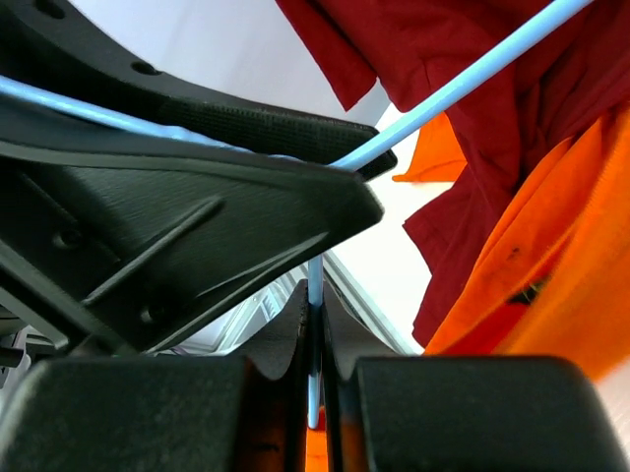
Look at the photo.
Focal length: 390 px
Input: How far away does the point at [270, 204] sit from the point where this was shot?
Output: 8.7cm
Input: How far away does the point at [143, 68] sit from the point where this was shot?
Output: 11.6cm
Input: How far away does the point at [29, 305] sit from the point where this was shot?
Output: 10.5cm
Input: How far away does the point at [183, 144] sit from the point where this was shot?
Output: 8.6cm
